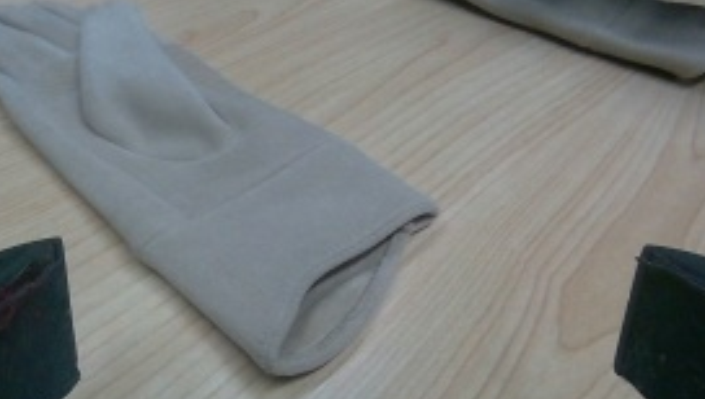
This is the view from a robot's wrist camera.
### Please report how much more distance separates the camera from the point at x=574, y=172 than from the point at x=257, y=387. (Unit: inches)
Approx. 3.6 inches.

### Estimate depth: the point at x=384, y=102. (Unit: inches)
Approx. 9.9 inches.

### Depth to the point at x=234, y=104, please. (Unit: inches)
Approx. 9.3 inches.

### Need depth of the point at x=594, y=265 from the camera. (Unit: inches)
Approx. 7.3 inches.

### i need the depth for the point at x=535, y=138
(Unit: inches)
Approx. 9.5 inches.

